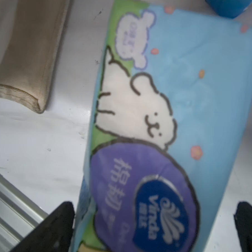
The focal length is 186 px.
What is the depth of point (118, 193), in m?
0.067
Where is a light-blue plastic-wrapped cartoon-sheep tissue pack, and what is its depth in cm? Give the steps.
Position in the image: (181, 78)
Opposite edges: (88, 136), (232, 167)
Size in pixels = sqrt((232 - 88)^2 + (167 - 136)^2) = 147 px
Real size: about 5.2 cm
Depth = focal length * real size / size in pixels = 186 * 5.2 / 147 = 6.6 cm
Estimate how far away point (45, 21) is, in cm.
17.2
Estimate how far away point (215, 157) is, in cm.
6.1
